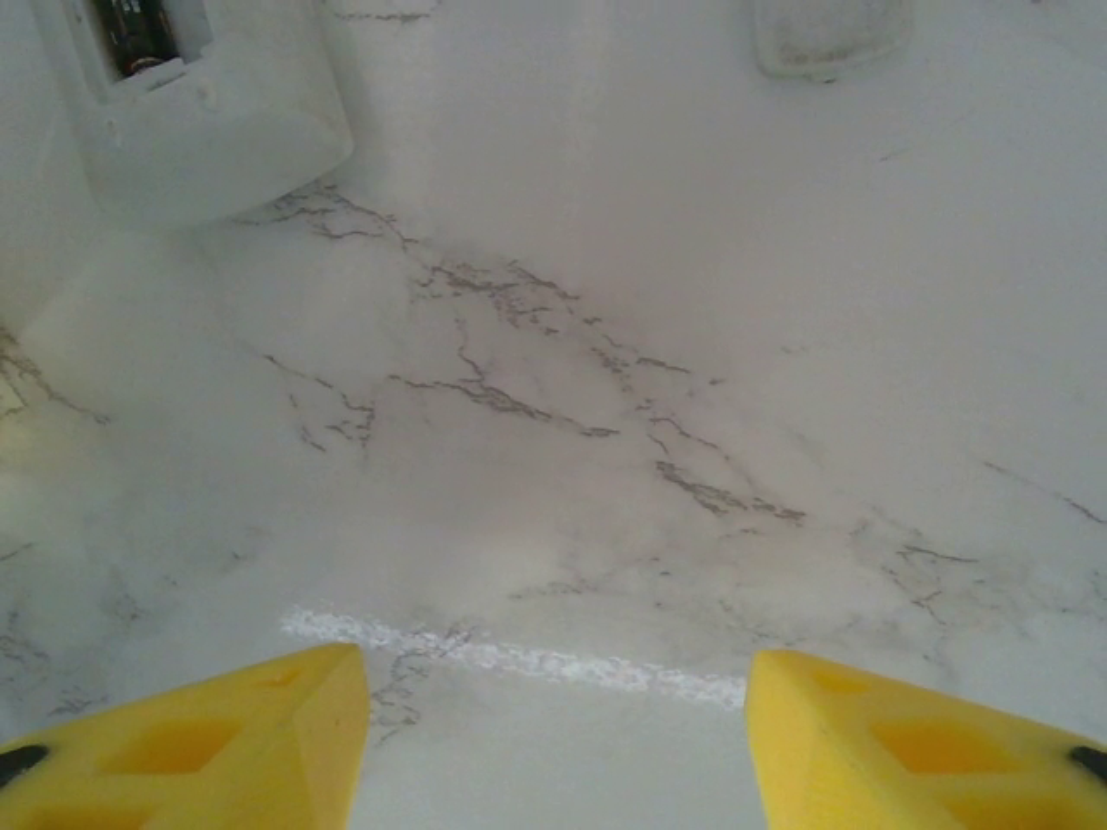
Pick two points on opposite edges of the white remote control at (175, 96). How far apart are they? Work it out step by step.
True span ~ 4.6 cm
Endpoints: (71, 123), (327, 57)
Apparent span = sqrt((327 - 71)**2 + (123 - 57)**2) = 264 px
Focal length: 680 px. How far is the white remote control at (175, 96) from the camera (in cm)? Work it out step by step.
Depth = focal length * true span / apparent span = 680 * 4.6 / 264 = 11.8 cm
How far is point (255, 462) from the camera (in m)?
0.146
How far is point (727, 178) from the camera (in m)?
0.125
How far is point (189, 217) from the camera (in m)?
0.134
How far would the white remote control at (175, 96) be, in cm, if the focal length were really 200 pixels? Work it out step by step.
Depth = focal length * true span / apparent span = 200 * 4.6 / 264 = 3.5 cm
